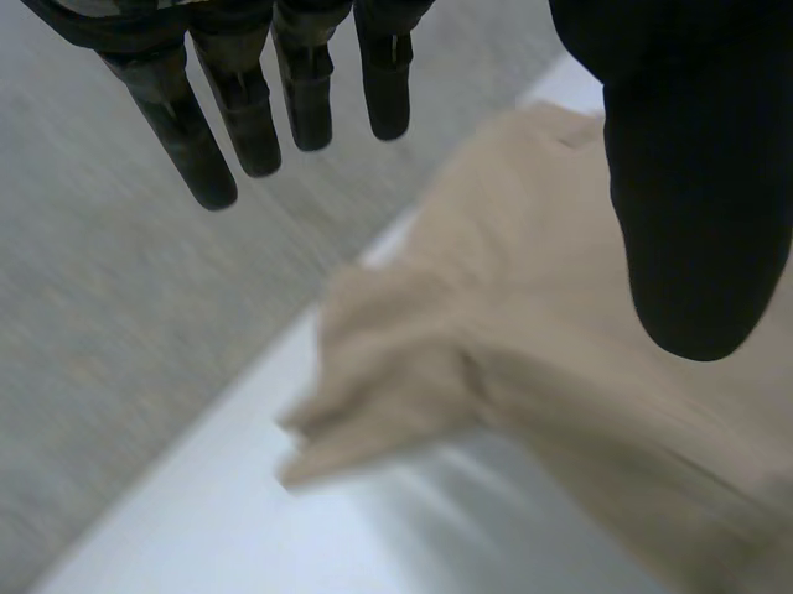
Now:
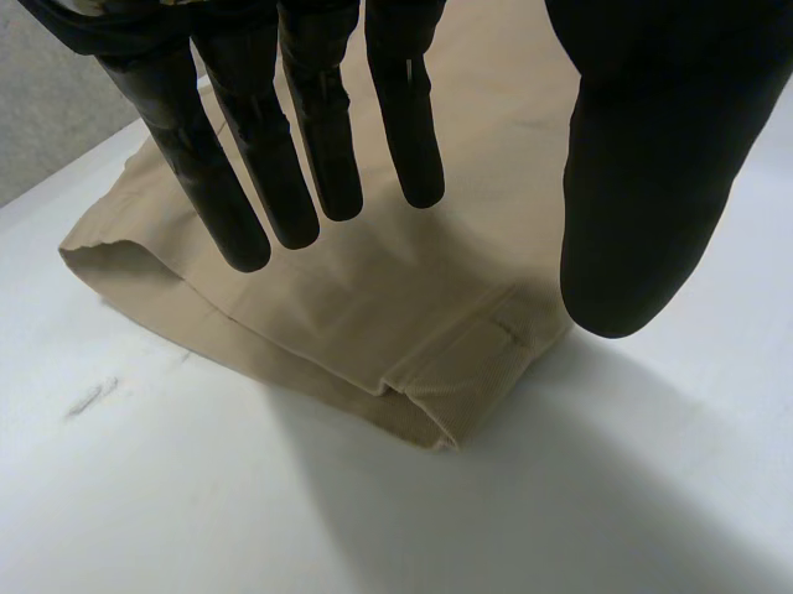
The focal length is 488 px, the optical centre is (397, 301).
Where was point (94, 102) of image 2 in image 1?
[197, 378]
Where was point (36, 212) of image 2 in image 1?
[152, 526]
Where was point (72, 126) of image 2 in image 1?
[178, 407]
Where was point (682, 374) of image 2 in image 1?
out of view
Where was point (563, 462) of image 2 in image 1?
out of view
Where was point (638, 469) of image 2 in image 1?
out of view
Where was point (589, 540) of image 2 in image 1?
out of view
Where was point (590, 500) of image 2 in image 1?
out of view
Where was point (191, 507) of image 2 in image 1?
out of view
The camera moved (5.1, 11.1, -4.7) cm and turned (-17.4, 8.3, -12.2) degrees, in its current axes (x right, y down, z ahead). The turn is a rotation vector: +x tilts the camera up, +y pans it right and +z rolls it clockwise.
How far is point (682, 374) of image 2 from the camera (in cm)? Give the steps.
Same point in image 1: out of view, so can't triangulate
Depth: about 12.8 cm
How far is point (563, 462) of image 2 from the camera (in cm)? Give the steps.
Same point in image 1: out of view, so can't triangulate
Depth: about 12.4 cm
